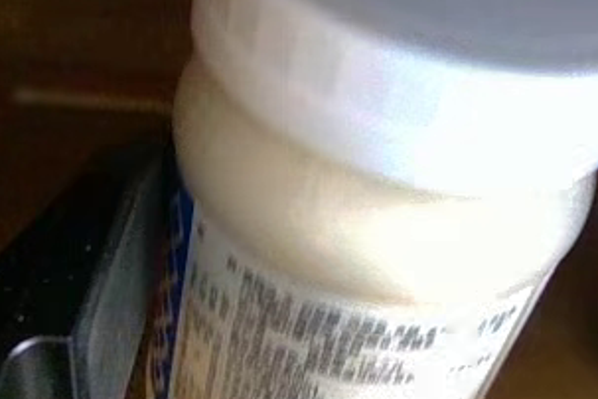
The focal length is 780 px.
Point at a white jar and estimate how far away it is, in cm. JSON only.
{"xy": [419, 72], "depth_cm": 7.0}
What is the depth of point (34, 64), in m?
0.197
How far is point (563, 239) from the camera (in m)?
0.092
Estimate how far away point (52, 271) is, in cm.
7.6
